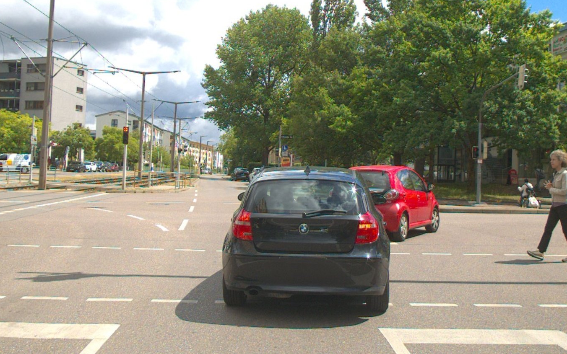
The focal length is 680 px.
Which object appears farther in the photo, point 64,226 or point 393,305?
point 64,226

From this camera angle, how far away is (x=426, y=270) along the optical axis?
960 centimetres

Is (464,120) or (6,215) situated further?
(464,120)

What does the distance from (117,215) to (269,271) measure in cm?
1264

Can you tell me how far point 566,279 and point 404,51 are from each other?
108 ft

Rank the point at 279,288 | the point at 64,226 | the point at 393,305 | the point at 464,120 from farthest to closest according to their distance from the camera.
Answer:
1. the point at 464,120
2. the point at 64,226
3. the point at 393,305
4. the point at 279,288

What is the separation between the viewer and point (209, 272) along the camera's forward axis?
9.22 metres

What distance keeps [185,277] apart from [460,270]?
156 inches

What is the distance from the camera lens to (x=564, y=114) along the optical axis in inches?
1438

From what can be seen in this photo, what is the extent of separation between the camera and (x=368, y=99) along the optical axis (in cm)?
4410

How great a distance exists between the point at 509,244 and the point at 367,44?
37.7 m

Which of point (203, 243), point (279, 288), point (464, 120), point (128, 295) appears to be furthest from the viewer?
point (464, 120)

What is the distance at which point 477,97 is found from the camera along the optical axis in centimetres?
3549

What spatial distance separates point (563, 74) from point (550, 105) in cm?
404

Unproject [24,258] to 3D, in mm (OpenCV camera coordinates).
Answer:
(-3868, 1167, 10088)

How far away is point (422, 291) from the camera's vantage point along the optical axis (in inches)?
316

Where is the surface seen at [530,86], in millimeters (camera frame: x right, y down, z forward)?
(13158, -4582, 36243)

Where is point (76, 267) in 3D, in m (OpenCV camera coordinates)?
(-2.88, 1.20, 9.42)

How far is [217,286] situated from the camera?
819 cm

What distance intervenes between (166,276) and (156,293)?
3.90ft

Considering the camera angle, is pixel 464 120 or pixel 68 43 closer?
pixel 68 43

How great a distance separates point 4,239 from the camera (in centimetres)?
1211

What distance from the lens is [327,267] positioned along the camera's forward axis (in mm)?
6311
